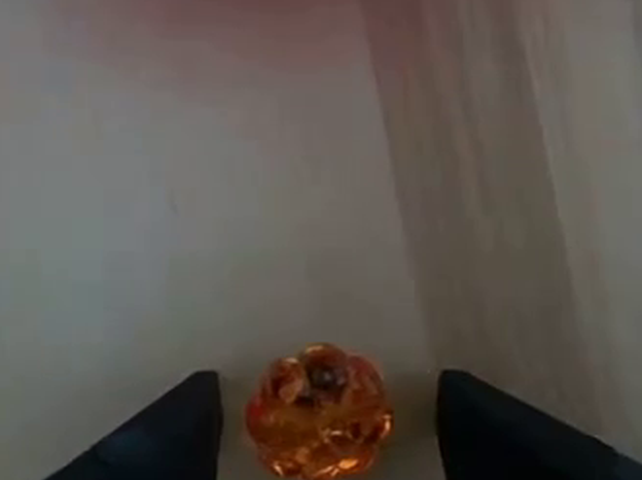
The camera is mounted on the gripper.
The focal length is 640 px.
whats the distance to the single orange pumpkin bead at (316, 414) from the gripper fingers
0.7cm
